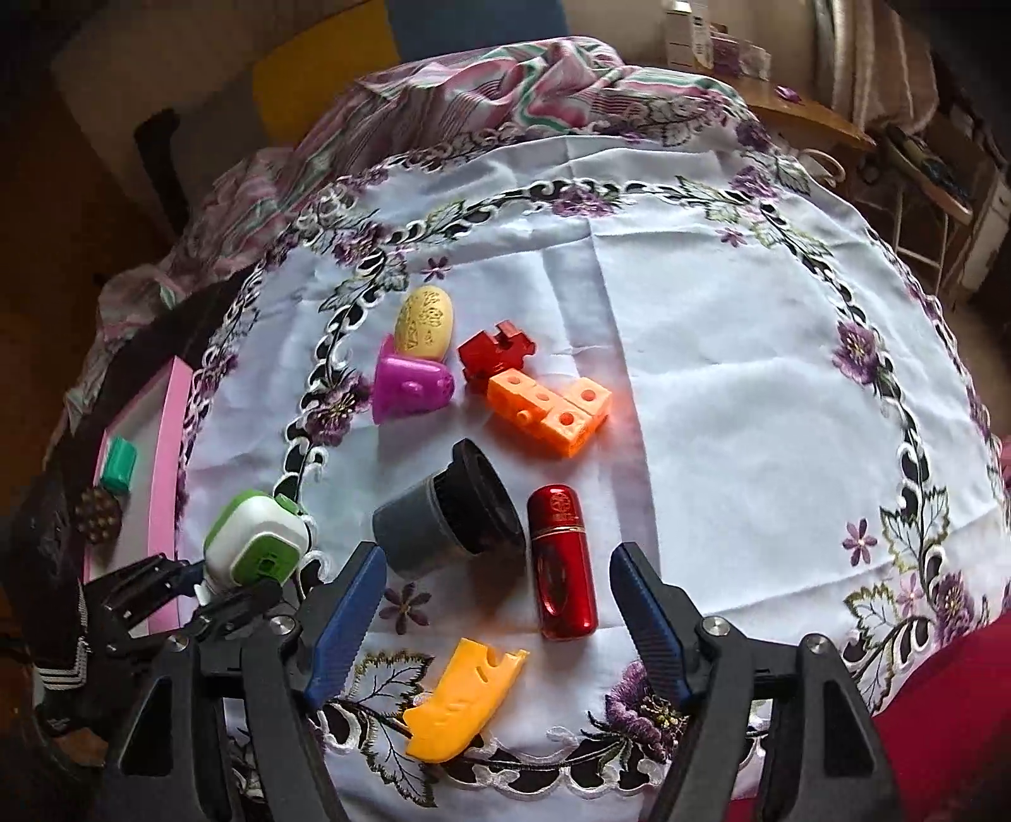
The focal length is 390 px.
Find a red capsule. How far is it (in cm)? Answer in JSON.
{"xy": [563, 563], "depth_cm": 16.0}
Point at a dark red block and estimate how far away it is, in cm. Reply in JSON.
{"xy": [500, 351], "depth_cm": 22.1}
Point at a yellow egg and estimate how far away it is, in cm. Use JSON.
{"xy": [425, 323], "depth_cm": 24.4}
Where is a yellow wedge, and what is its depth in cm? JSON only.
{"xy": [468, 702], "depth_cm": 13.6}
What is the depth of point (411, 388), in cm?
22.1
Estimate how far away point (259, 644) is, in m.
0.063
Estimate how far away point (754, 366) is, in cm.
20.6
